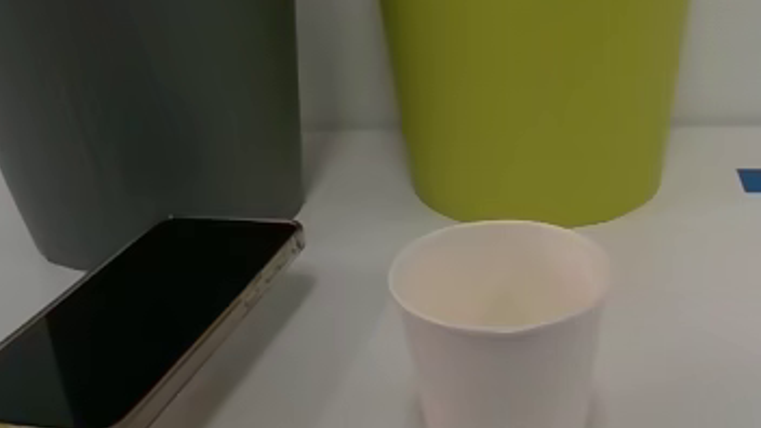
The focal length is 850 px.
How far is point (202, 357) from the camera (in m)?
0.311
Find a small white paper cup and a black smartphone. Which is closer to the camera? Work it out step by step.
Small white paper cup: at (500, 342), depth ~ 24.1 cm
Black smartphone: at (117, 346), depth ~ 31.0 cm
Depths: 24.1 < 31.0
Answer: small white paper cup
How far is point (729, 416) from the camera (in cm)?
33.2
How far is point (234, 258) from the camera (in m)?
0.373
